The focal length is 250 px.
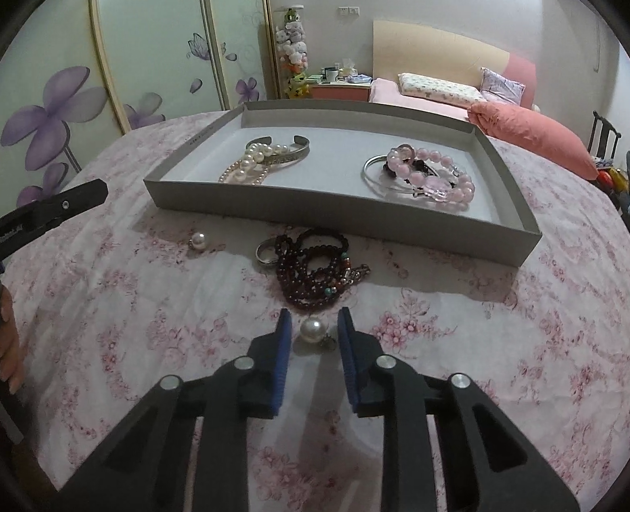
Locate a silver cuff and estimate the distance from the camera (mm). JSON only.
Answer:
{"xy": [290, 156], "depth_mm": 222}

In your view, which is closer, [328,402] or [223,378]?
[223,378]

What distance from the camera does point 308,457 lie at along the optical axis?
8.5cm

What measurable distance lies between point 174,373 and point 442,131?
356 millimetres

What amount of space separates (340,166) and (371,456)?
0.739 ft

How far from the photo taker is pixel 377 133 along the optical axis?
270 millimetres

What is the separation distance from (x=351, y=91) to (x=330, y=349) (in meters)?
1.937

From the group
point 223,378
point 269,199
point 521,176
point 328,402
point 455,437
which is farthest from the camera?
point 521,176

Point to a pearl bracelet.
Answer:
(251, 164)

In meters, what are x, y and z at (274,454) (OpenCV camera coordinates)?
(-0.018, 0.091, 0.086)

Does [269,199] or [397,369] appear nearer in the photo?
[397,369]

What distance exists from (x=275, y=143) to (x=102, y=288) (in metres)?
0.236

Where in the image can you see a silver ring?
(266, 251)

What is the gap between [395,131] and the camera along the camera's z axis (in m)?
0.268

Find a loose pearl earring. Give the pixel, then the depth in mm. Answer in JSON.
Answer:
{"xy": [312, 328], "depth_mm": 118}

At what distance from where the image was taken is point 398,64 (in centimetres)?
146.9

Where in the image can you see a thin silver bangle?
(374, 174)

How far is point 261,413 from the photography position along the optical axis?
64 mm

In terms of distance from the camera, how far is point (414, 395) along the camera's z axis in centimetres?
6.0

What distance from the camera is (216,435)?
0.046 m

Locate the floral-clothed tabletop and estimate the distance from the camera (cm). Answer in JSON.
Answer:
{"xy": [498, 356], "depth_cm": 10.4}

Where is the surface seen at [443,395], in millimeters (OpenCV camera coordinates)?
(42, 45, 63)

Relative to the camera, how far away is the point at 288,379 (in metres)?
0.111
